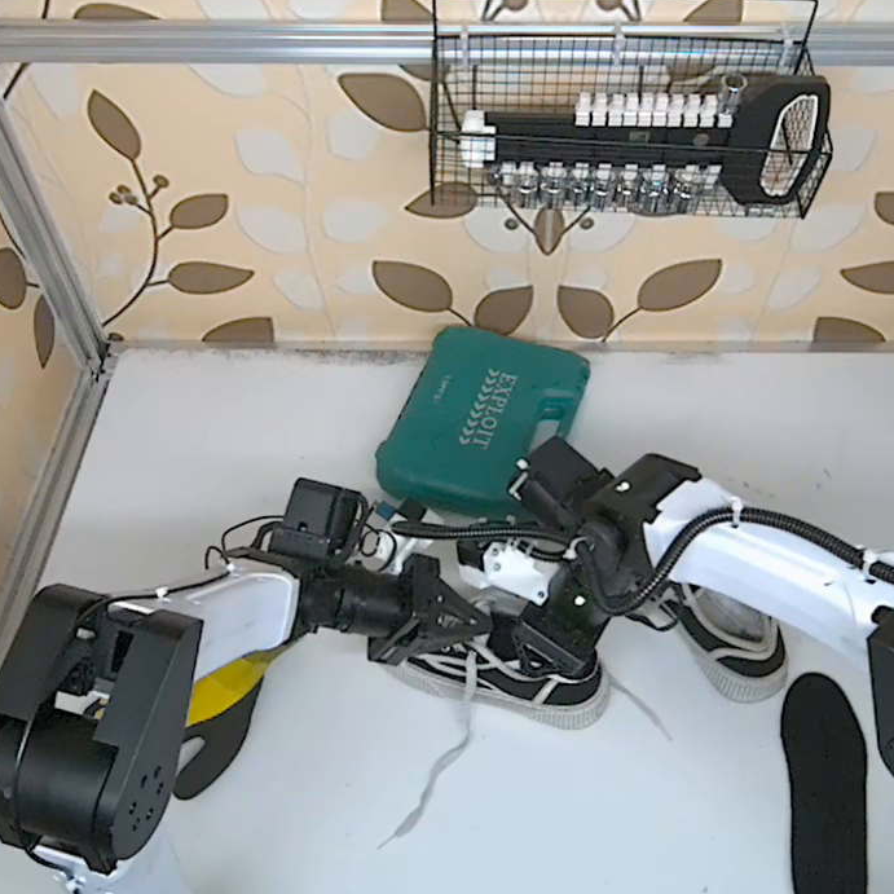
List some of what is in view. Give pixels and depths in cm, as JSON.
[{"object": "yellow black work glove", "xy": [220, 709], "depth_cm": 89.8}, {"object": "black socket bit holder", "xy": [769, 139], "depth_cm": 85.3}]
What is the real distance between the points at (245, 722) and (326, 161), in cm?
59.6
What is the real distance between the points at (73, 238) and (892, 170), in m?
0.956
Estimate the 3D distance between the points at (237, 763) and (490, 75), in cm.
71.0
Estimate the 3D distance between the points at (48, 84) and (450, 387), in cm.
53.1
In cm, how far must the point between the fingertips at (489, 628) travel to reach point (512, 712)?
8.4
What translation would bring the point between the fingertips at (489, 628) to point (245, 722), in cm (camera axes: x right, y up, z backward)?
-23.4, -9.5, -2.2
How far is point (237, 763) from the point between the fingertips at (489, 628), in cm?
27.0
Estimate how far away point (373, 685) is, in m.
0.927
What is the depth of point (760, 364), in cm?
122.8
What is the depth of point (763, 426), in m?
1.161
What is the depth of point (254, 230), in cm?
112.7
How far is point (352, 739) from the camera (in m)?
0.911
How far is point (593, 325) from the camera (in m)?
1.246
